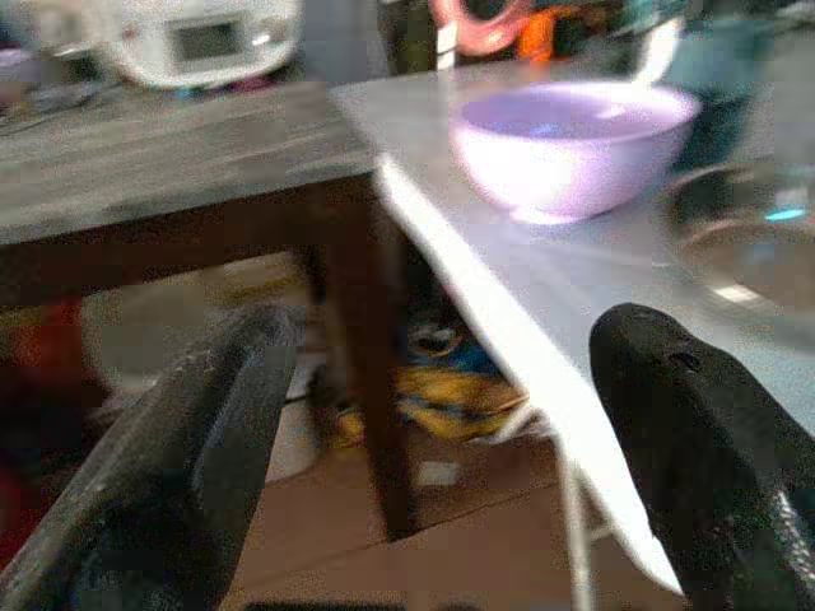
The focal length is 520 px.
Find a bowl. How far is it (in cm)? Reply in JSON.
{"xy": [558, 152], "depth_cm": 27.2}
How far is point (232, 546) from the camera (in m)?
0.07
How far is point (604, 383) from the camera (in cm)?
9.5
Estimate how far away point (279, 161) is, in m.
0.49
